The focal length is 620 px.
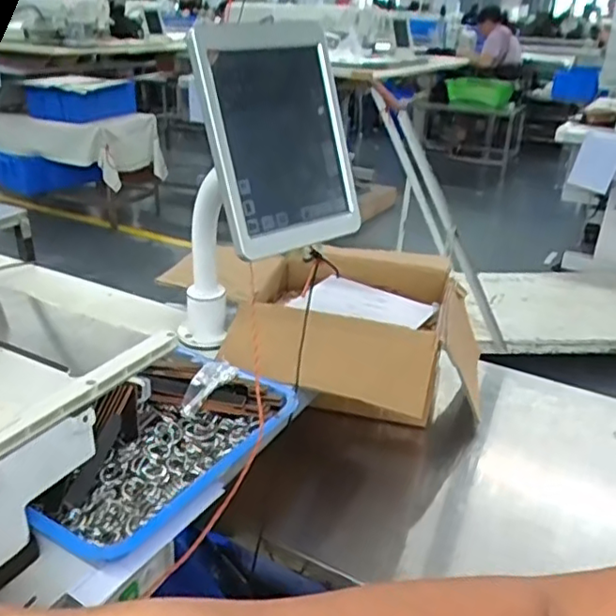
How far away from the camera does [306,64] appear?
2.103 ft

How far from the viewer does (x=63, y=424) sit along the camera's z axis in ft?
1.615

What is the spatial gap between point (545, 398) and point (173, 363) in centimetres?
54.7

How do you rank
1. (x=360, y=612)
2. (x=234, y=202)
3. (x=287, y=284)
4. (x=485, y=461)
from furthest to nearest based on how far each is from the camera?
(x=287, y=284) → (x=485, y=461) → (x=234, y=202) → (x=360, y=612)

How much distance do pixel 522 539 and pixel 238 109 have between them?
54.8 centimetres

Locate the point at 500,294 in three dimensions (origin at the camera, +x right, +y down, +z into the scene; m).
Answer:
(0.715, -0.051, 2.322)

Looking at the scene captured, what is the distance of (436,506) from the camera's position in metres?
0.720

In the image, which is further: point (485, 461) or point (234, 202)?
point (485, 461)

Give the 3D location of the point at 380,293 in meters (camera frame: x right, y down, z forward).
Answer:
(0.113, -0.023, 0.970)

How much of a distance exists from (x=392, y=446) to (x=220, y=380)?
0.313 meters

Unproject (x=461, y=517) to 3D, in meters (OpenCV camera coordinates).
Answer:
(0.176, 0.240, 0.713)

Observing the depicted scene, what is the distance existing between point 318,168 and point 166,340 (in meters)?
0.226

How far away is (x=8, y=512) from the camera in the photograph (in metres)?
0.478

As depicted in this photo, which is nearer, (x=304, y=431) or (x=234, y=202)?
(x=234, y=202)

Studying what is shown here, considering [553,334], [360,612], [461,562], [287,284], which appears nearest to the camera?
[360,612]

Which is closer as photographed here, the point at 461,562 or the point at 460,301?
the point at 461,562

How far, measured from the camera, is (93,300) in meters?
0.936

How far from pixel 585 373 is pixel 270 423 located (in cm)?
175.6

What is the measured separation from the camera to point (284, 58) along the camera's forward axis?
62.6 centimetres

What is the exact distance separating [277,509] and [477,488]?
0.896 feet

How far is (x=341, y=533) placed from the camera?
69.2 cm

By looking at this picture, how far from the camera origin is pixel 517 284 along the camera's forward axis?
2373mm

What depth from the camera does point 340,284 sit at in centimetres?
97.5
